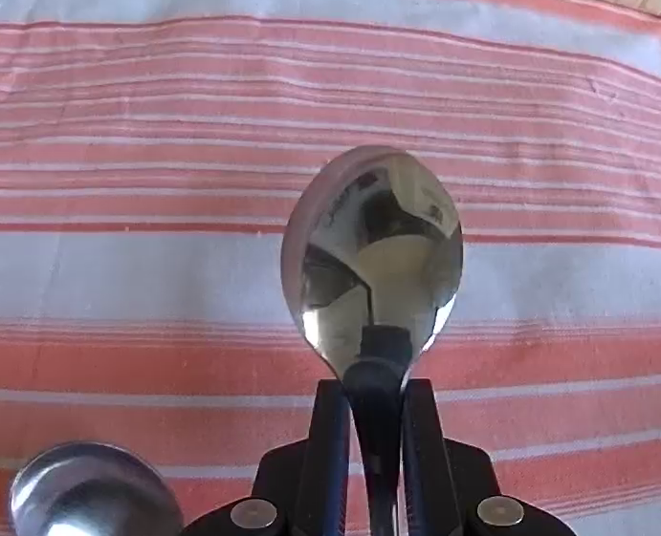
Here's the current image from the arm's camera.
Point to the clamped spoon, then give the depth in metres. (371, 258), 0.13m
